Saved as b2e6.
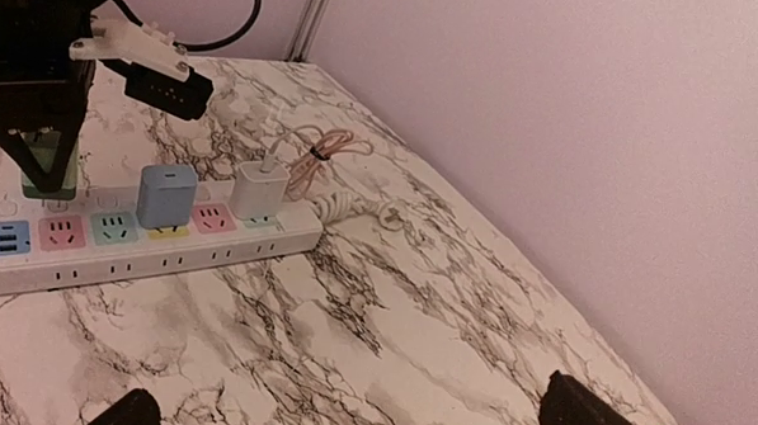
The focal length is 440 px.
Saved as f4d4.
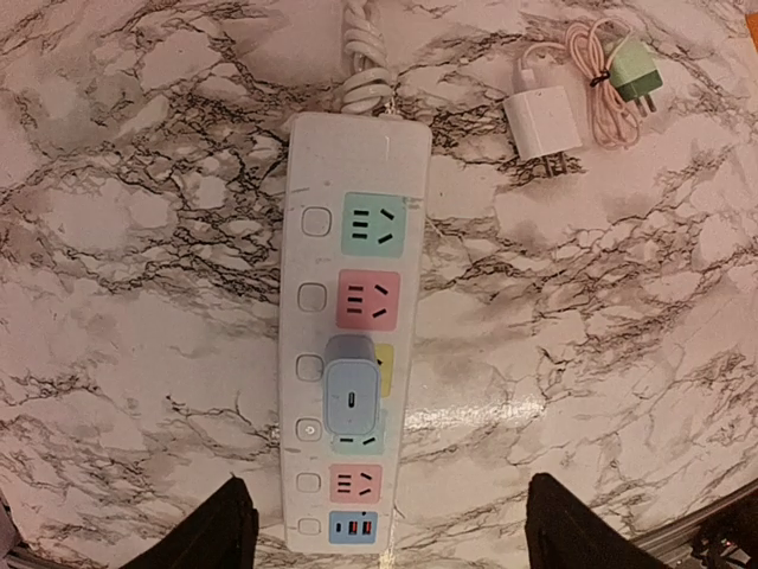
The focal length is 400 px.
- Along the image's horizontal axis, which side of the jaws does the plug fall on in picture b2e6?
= left
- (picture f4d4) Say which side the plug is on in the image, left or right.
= right
